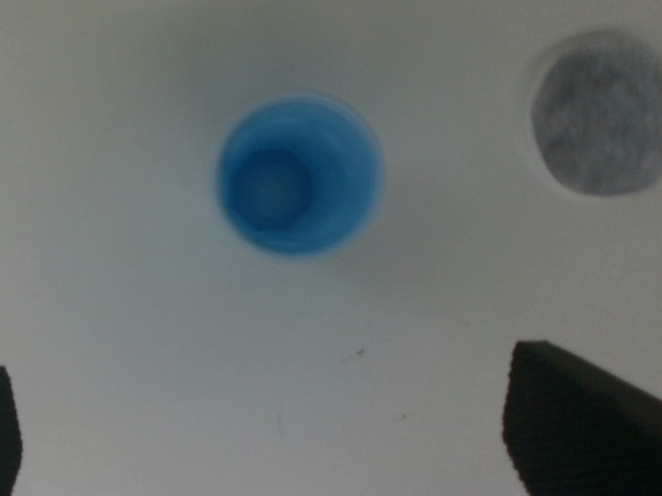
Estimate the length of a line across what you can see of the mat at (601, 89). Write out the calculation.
True size ~ 8.9 cm
Opposite edges: (601, 29), (601, 196)
Size in pixels = 196 - 29 = 167 px
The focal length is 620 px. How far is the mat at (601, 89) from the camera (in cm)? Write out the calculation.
Depth = focal length * true size / size in pixels = 620 * 8.9 / 167 = 33.0 cm
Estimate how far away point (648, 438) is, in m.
0.08
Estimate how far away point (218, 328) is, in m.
0.33
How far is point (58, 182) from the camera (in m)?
0.32
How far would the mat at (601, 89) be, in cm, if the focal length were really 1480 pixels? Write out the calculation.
Depth = focal length * true size / size in pixels = 1480 * 8.9 / 167 = 78.9 cm
